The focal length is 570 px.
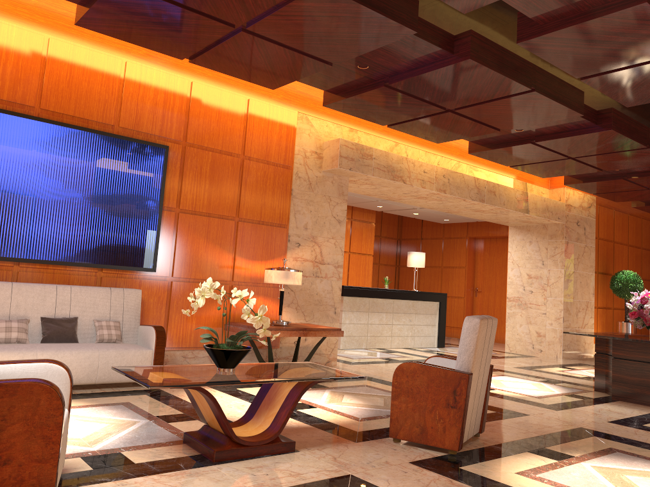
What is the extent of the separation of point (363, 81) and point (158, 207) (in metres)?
2.69

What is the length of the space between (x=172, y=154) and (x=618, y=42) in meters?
4.67

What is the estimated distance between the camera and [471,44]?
5205 mm

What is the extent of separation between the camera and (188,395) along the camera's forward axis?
12.6 ft

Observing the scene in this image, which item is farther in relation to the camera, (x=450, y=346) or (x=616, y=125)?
(x=450, y=346)

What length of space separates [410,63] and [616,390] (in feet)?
15.1

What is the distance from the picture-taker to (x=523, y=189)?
37.2 ft

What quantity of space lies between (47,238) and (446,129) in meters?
4.95

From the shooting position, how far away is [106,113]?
6.12 meters

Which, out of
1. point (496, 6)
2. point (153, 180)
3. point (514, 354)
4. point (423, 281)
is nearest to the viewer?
point (496, 6)

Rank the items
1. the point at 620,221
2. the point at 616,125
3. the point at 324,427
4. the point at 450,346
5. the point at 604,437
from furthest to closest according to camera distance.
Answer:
the point at 620,221, the point at 450,346, the point at 616,125, the point at 604,437, the point at 324,427

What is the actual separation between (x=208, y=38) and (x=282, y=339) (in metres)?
4.02

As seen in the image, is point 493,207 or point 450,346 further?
point 450,346

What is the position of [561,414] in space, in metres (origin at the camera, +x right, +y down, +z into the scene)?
(2.36, 1.70, 5.74)

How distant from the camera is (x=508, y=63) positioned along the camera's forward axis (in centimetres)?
559

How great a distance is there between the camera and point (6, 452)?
2.44 metres

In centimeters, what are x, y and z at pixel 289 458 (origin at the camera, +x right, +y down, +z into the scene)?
(-22, 136, 367)

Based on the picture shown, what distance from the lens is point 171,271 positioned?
21.6ft

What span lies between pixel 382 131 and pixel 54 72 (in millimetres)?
4769

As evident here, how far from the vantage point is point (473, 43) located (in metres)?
5.22

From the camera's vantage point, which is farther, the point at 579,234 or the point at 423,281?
the point at 423,281

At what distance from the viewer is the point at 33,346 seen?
16.7 feet

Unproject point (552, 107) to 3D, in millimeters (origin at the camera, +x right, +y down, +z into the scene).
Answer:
(2556, -1534, 6338)
